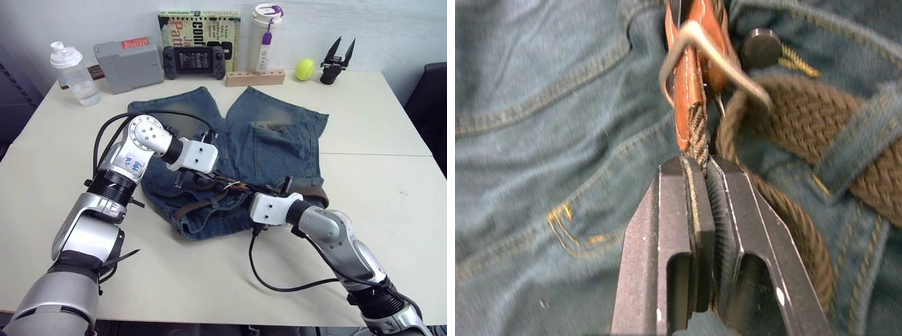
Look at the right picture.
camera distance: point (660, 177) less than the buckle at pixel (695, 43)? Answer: Yes.
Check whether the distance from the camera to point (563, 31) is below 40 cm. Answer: Yes.
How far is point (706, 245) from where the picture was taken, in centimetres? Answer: Somewhere near 6 cm.
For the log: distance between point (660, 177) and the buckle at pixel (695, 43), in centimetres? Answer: Roughly 5 cm in a straight line.
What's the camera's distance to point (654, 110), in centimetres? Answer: Somewhere near 16 cm.
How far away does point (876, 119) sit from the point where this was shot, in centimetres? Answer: Close to 9 cm.
